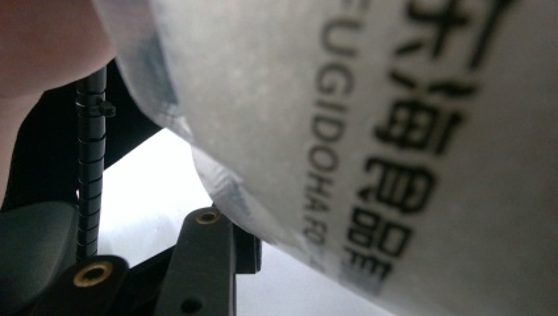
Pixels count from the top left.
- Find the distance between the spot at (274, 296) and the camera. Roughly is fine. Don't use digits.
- Eight inches
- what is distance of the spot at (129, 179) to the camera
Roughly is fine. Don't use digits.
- Thirteen inches
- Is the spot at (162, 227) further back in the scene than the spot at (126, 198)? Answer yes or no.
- No
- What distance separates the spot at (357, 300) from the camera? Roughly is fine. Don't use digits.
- Seven inches
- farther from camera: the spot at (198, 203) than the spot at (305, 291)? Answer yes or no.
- Yes
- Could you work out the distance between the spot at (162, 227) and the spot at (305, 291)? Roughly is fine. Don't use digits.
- Six inches
